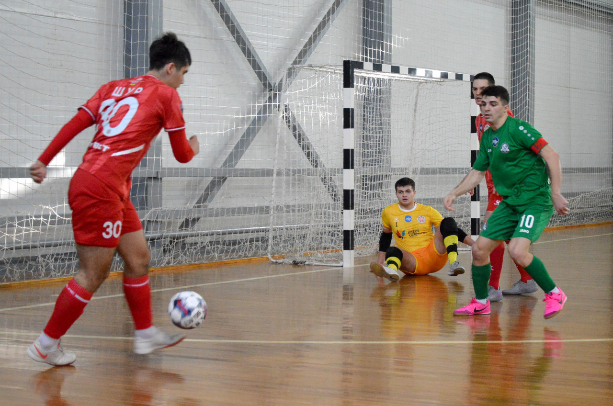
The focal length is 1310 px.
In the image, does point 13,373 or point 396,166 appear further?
point 396,166

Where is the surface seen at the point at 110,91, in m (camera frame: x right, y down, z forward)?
(-0.85, -0.48, 5.70)

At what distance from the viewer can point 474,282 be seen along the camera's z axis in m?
8.10

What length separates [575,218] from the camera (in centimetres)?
2252

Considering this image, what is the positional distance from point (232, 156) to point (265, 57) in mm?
1551

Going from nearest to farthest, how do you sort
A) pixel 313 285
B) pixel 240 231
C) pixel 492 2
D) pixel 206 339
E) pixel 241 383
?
pixel 241 383
pixel 206 339
pixel 313 285
pixel 240 231
pixel 492 2

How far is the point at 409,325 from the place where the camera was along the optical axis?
7.43 meters

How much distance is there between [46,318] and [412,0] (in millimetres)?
12554

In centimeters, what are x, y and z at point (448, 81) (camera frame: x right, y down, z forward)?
(171, -147, 1585)

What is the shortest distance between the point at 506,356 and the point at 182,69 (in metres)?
1.99

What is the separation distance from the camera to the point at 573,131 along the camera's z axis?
25.1m

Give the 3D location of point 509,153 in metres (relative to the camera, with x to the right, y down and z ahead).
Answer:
(1.17, -0.29, 7.57)

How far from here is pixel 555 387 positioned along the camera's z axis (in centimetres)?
512

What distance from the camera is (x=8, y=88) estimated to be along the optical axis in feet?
37.8

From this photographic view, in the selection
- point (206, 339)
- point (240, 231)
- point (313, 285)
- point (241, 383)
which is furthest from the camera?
point (240, 231)

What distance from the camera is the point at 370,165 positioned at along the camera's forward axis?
52.1 feet

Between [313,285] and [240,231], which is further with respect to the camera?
[240,231]

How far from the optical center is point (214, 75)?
14664 mm

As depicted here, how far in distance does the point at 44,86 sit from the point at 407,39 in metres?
8.36

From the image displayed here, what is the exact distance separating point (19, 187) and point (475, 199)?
5050 millimetres

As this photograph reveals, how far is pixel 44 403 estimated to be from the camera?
4.75m

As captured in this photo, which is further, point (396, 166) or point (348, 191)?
point (396, 166)

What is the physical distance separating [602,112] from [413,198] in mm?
15731
